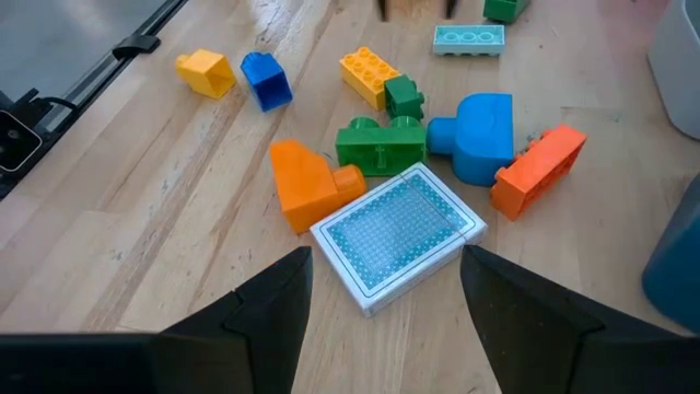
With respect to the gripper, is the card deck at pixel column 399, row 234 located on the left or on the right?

From the hand's current position, the card deck at pixel column 399, row 234 is to the right.

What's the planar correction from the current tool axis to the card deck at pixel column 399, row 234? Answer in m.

Aligning the claw with the card deck at pixel column 399, row 234 in the gripper's frame takes 0.019 metres right and 0.042 metres down.

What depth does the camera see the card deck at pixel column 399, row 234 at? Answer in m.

The card deck at pixel column 399, row 234 is at a depth of 0.219 metres.

